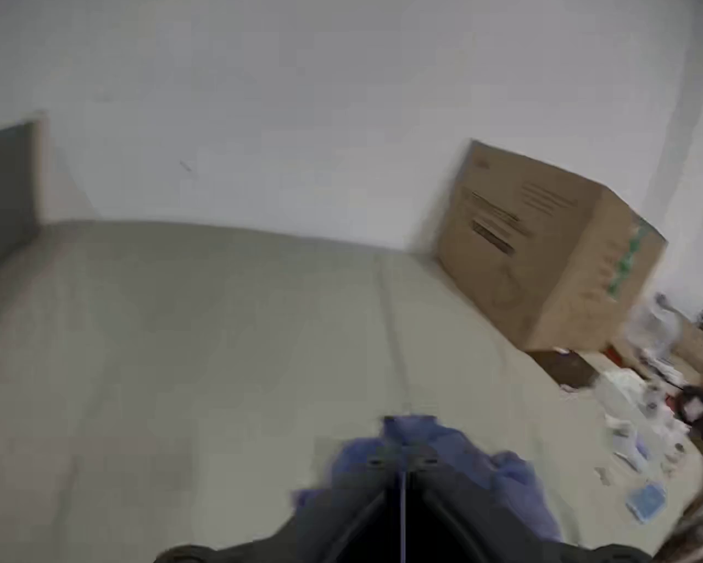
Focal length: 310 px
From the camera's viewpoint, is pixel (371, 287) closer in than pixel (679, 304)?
yep
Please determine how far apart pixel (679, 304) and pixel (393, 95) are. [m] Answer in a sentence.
My estimate is 2.721 meters.
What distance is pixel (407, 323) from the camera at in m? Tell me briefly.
Roughly 0.743 meters.
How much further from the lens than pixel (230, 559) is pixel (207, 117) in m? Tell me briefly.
Something like 0.774 meters.
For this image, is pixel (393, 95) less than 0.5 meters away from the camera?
nope
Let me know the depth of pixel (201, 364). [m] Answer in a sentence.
It's about 0.473 meters away.
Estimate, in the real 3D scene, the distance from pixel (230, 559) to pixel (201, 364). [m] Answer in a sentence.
That's roughly 0.486 meters.
